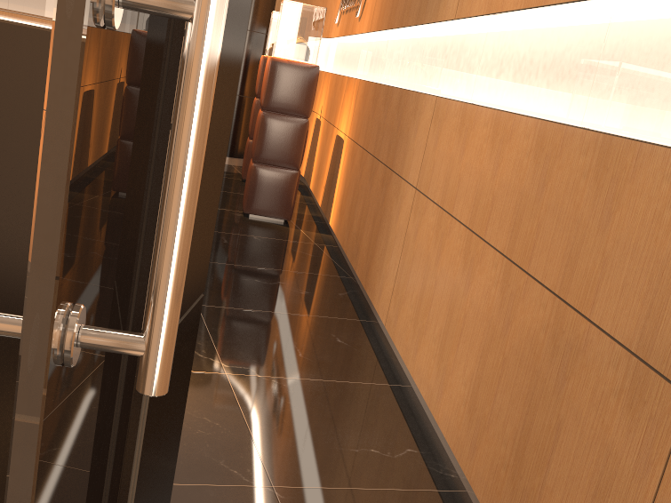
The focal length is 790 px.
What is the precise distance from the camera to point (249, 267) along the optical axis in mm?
5714

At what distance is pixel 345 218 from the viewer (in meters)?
6.61

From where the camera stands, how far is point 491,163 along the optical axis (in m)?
3.31

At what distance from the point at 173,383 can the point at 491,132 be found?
214 centimetres

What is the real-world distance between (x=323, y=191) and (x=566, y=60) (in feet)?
18.2

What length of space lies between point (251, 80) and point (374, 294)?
619cm

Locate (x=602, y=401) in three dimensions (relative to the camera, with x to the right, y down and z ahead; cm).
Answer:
(71, 40, 213)

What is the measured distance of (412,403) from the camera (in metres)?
3.85

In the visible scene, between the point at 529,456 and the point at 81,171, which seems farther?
the point at 529,456

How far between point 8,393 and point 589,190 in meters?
1.74

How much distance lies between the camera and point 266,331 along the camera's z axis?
4456 mm

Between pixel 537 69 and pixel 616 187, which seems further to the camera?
pixel 537 69

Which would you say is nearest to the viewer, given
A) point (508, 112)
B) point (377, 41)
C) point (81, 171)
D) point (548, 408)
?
point (81, 171)

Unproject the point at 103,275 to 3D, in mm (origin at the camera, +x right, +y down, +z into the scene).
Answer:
(-214, 22, 720)

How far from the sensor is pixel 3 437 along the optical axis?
147cm

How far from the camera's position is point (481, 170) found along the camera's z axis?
3418mm

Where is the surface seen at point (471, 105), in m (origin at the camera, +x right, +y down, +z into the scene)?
(0.63, -0.68, 3.71)

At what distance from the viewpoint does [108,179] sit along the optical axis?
66cm

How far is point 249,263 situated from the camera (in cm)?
584

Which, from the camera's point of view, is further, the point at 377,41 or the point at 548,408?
the point at 377,41

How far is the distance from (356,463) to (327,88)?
6754mm

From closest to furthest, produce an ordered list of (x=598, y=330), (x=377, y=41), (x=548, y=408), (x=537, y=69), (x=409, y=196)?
(x=598, y=330)
(x=548, y=408)
(x=537, y=69)
(x=409, y=196)
(x=377, y=41)

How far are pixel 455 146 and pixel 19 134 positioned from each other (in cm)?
276
